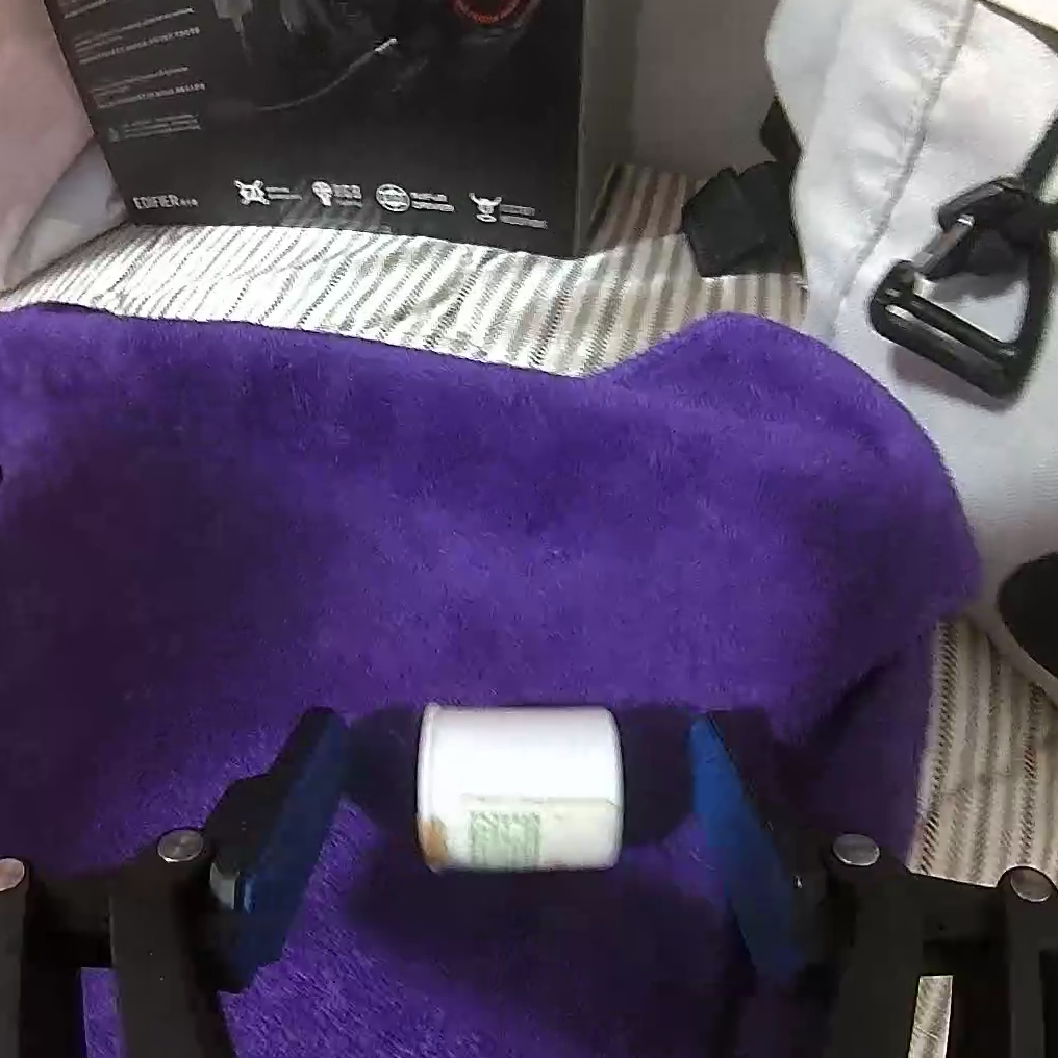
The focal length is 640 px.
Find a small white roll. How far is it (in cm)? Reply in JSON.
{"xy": [520, 789], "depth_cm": 9.5}
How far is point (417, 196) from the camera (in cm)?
19.5
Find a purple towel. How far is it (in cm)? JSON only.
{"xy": [231, 530], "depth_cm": 14.7}
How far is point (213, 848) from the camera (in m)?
0.072
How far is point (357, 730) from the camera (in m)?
0.126
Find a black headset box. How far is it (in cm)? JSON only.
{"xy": [318, 36], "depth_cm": 14.2}
